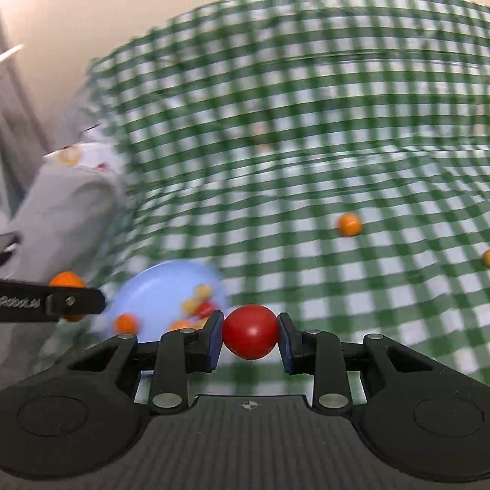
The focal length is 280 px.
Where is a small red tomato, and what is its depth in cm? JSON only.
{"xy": [250, 332], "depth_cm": 12.5}
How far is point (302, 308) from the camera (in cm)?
36.2
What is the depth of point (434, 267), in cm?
34.8
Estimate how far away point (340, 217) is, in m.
0.439
